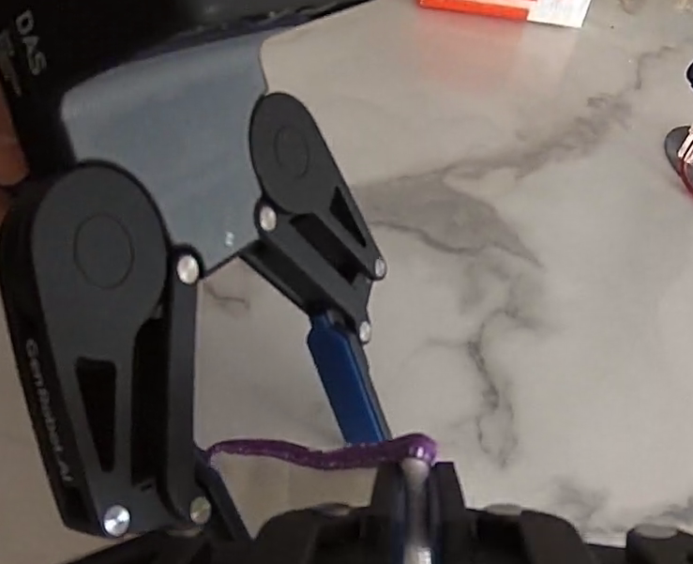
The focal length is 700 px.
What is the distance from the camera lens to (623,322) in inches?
12.13

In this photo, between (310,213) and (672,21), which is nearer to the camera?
(310,213)

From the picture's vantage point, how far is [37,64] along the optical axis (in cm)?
13.7

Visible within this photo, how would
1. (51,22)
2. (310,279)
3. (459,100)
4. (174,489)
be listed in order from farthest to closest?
(459,100), (310,279), (174,489), (51,22)

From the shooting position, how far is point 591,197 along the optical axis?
0.366 m

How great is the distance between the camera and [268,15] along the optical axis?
132 millimetres

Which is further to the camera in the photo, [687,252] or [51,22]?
[687,252]

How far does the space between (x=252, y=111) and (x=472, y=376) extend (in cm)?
14.2

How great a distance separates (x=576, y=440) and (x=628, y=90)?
0.292 metres

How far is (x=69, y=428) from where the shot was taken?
0.138 m

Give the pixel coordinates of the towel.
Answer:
(327,457)

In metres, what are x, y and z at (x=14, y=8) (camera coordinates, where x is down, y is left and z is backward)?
(-0.061, 0.076, -0.136)

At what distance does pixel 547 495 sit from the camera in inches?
9.79

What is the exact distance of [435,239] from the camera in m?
0.329

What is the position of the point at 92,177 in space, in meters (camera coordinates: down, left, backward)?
(-0.023, 0.057, -0.148)

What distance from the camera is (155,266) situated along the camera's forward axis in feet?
0.528

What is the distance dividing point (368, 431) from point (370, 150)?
18.1cm

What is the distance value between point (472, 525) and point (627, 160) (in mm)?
350
